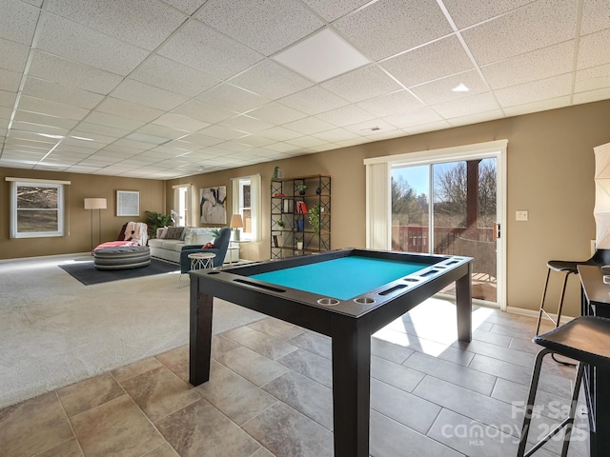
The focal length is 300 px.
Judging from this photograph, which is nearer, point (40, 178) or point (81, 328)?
point (81, 328)

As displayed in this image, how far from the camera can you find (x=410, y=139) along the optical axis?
14.9 feet

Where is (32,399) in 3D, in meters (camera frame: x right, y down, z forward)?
(-1.78, 1.12, 1.94)

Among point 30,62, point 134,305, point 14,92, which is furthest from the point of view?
point 134,305

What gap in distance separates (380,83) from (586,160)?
2470 mm

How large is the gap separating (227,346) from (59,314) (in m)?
2.37

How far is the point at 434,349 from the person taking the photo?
8.66 ft

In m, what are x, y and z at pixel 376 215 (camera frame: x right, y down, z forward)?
(1.19, -0.21, 4.89)

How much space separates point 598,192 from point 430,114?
180 cm

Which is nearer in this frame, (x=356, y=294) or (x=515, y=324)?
(x=356, y=294)

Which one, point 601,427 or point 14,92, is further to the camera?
point 14,92

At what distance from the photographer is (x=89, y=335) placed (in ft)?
9.66

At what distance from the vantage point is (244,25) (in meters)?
1.92

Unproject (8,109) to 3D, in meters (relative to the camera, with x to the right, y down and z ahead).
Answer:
(-3.34, -1.35, 3.33)

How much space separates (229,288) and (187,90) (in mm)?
2172

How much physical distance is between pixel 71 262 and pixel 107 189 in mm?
2715

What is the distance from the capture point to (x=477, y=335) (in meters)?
2.96

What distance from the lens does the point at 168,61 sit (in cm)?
235

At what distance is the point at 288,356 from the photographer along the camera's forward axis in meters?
2.54

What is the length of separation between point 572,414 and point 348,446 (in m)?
1.09

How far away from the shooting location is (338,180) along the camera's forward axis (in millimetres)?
5434

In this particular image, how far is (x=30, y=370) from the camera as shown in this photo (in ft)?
7.48

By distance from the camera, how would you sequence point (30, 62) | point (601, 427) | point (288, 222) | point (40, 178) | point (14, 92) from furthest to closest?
1. point (40, 178)
2. point (288, 222)
3. point (14, 92)
4. point (30, 62)
5. point (601, 427)
